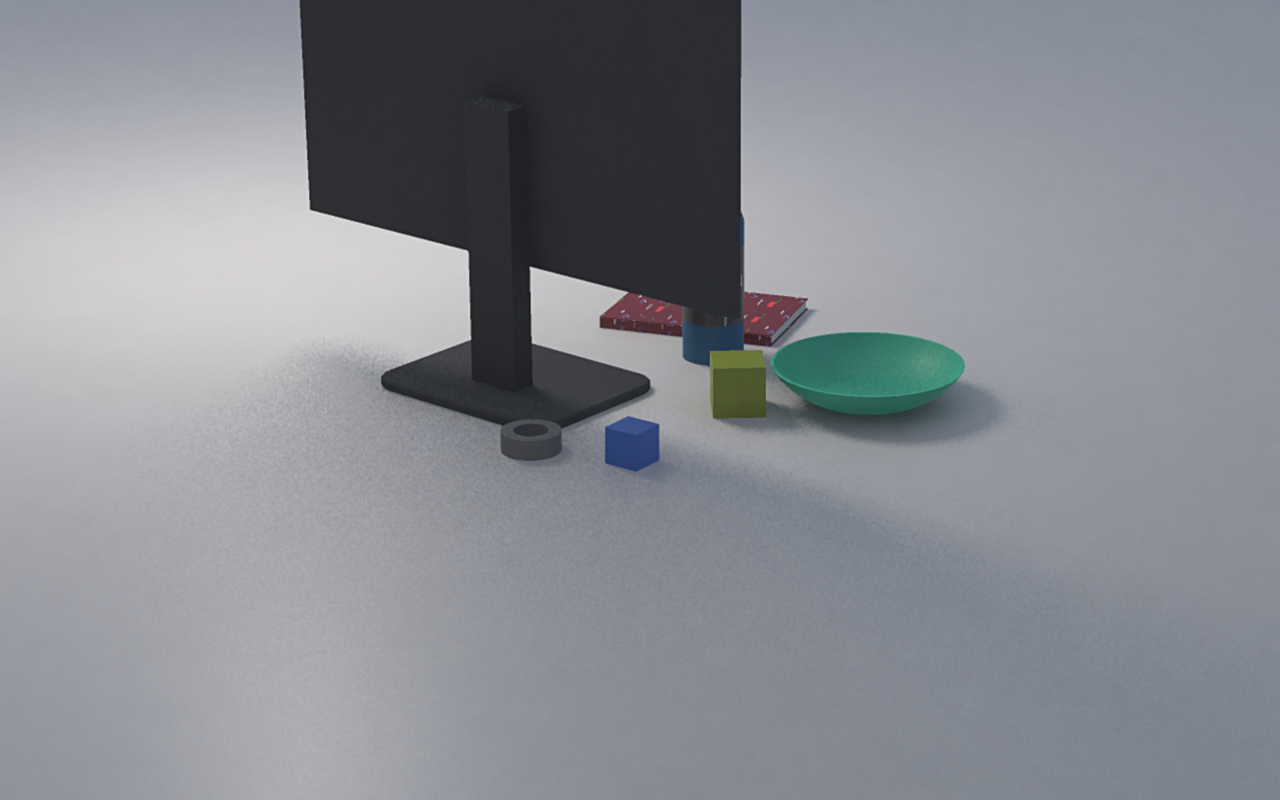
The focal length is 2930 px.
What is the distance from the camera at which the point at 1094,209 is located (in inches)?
130.55

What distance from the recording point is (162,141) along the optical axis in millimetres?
3625

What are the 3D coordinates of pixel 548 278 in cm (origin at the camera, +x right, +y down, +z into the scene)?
(-9.7, -12.8, 309.5)

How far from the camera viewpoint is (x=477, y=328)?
274.9 centimetres

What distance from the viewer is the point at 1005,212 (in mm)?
3308

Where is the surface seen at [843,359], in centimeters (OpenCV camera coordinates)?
(19.4, -3.9, 280.0)

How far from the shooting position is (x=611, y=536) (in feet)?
8.002

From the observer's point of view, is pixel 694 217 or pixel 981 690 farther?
pixel 694 217

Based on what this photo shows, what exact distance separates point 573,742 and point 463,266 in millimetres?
1127

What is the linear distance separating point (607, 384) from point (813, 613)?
1.729 feet

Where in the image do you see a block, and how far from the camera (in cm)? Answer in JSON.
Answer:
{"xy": [738, 384], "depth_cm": 268.7}

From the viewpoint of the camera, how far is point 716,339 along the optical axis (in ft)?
9.264

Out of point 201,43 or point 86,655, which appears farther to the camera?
point 201,43

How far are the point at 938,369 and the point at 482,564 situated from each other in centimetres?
57.8

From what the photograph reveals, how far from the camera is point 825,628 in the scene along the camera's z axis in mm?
2265

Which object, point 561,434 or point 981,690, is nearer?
point 981,690

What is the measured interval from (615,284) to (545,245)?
3.44 inches

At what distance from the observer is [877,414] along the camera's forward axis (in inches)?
105.79
